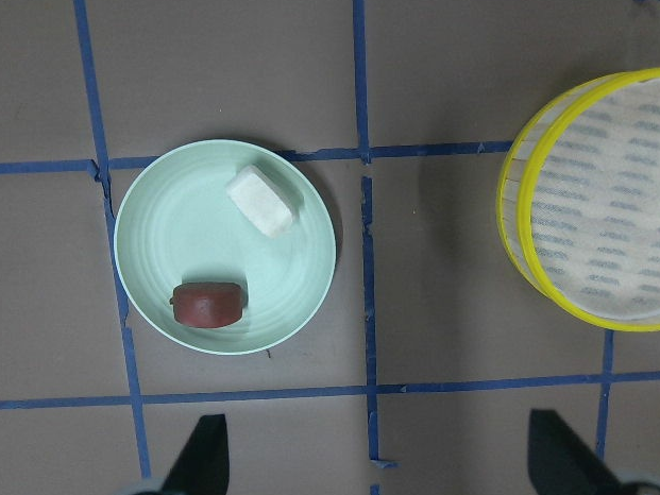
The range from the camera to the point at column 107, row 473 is 53 cm.
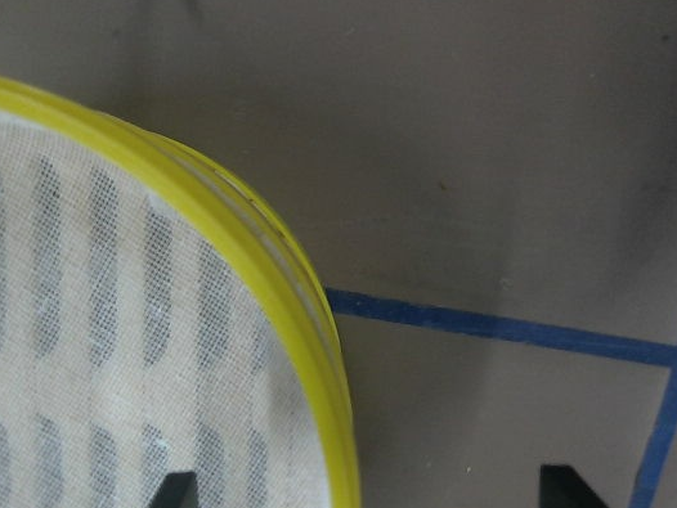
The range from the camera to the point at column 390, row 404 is 27 cm.
